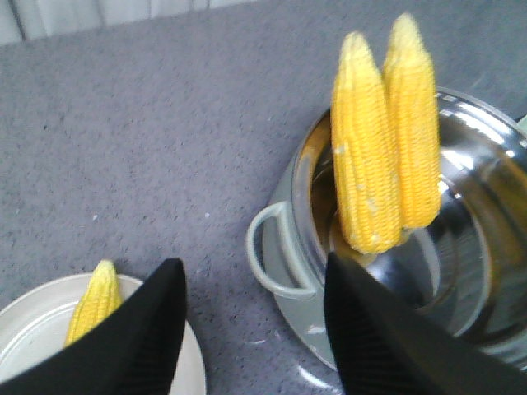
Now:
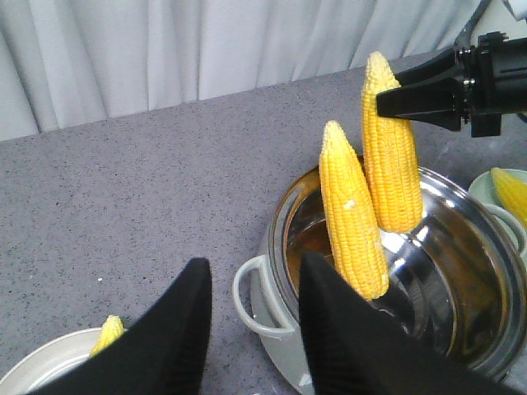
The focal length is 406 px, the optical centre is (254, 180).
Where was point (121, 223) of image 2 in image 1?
[118, 153]
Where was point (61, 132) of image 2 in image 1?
[49, 40]
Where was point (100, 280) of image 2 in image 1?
[95, 217]
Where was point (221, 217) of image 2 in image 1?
[232, 152]
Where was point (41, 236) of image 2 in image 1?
[28, 164]
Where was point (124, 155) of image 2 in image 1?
[122, 72]
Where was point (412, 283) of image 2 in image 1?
[442, 237]
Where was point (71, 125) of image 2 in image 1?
[60, 32]
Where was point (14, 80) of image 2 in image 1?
out of view
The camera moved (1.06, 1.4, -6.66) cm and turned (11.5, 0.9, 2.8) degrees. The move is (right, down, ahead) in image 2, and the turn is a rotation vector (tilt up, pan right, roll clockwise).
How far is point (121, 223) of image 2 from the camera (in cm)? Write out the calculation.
In image 1: (118, 153)
Lens distortion: small
Without the rotation = (118, 153) rotated by (-11.5, -0.9, -2.8) degrees = (110, 242)
Shift in y = 242 - 223 = 19 px
Pixels from centre = 242 - 180 = 62 px
Depth = (focal length * move down - pixels from centre * move ahead) / shift = (406 * 1.4 - 62 * (-6.66)) / 19 = (568.4 - (-412.92)) / 19 = 981.32 / 19 = 51.6 cm
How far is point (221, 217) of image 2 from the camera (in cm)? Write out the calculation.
In image 1: (232, 152)
Lens distortion: small
Without the rotation = (232, 152) rotated by (-11.5, -0.9, -2.8) degrees = (226, 235)
Shift in y = 235 - 217 = 18 px
Pixels from centre = 235 - 180 = 55 px
Depth = (focal length * move down - pixels from centre * move ahead) / shift = (406 * 1.4 - 55 * (-6.66)) / 18 = (568.4 - (-366.3)) / 18 = 934.7 / 18 = 51.9 cm
